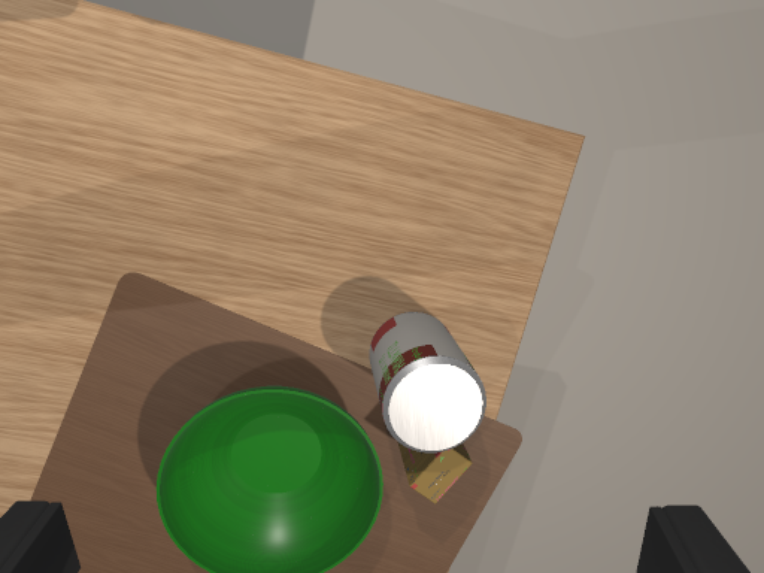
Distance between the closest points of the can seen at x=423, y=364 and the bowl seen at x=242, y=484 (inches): 1.0 inches
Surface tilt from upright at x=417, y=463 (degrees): 0 degrees
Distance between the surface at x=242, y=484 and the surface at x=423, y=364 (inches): 9.0 inches
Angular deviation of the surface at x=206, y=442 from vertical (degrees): 49 degrees
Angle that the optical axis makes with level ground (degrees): 74 degrees
